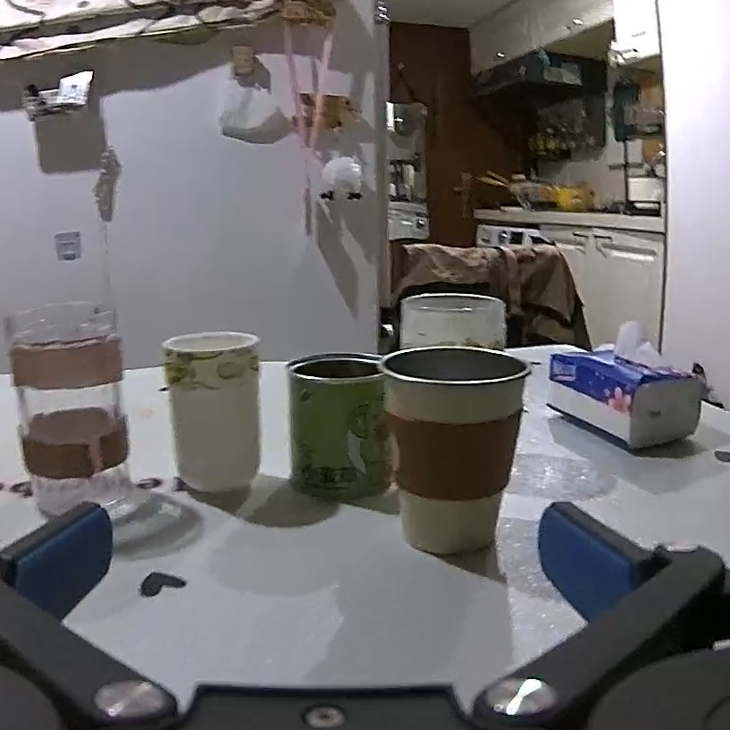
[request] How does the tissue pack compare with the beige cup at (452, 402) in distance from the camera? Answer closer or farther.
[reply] farther
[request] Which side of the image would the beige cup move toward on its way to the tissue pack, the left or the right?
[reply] right
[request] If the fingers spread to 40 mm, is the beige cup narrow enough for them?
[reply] No.
